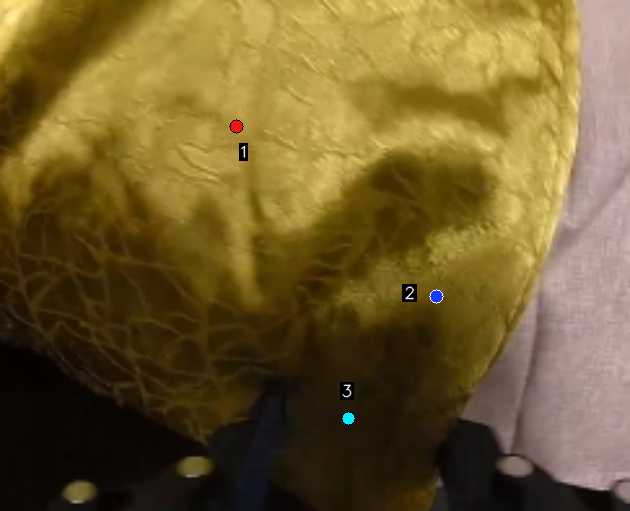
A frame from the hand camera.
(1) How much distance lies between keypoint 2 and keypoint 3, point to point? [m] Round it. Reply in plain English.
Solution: Roughly 0.04 meters in a straight line.
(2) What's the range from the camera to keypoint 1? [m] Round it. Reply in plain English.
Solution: That's 0.11 meters.
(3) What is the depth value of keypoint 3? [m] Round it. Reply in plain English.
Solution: Looks like 0.10 meters.
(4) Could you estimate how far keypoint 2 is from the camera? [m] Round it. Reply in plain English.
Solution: Roughly 0.10 meters from the viewpoint.
